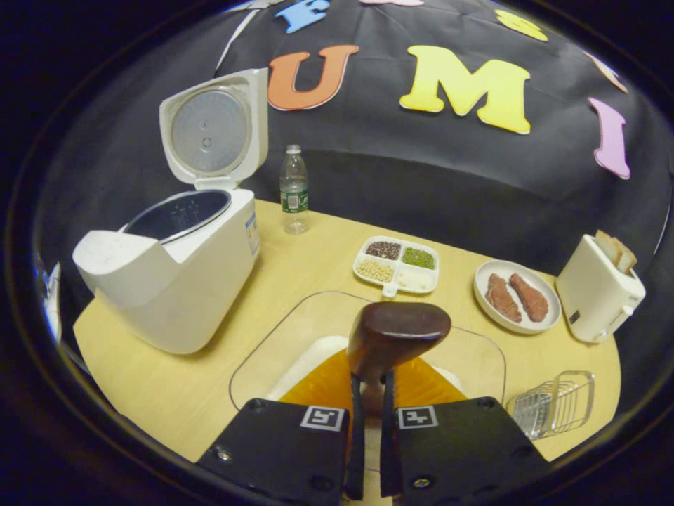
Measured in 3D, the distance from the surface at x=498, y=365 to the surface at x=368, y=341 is 27.1 centimetres.
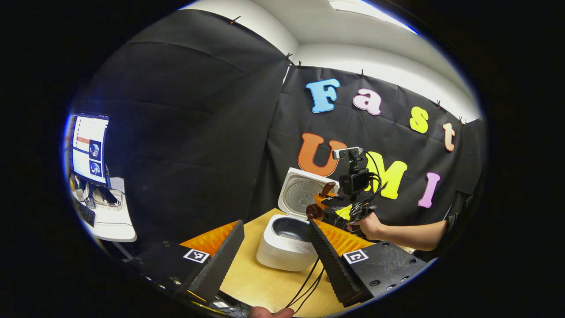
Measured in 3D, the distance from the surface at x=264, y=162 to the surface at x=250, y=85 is 59.8 centimetres.
